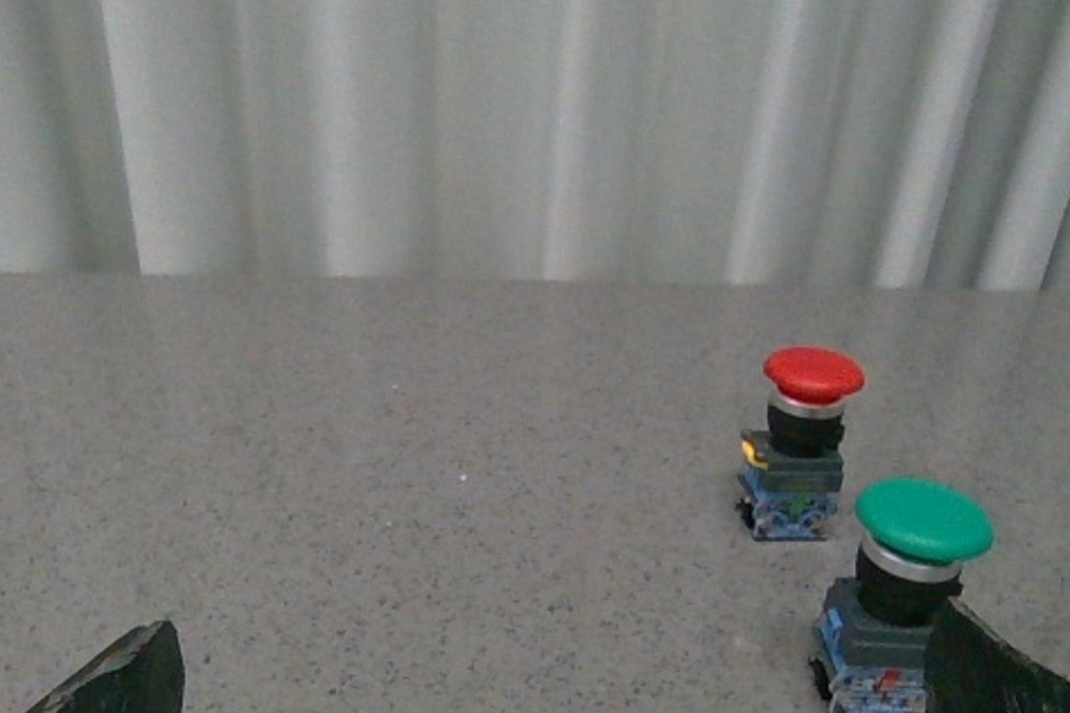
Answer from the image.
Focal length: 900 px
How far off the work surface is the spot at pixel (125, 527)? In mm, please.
0 millimeters

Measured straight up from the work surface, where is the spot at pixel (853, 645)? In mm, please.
32 millimeters

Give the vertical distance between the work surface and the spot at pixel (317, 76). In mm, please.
143 millimeters

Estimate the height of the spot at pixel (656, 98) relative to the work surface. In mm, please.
128 millimeters

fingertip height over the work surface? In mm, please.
152 millimeters

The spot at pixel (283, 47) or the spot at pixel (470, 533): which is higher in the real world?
the spot at pixel (283, 47)

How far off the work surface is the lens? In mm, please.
221 millimeters

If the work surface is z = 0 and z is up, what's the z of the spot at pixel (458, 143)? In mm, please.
96 millimeters

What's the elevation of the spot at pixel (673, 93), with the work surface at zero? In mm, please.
132 millimeters

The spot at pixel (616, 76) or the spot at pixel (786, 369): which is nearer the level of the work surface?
the spot at pixel (786, 369)

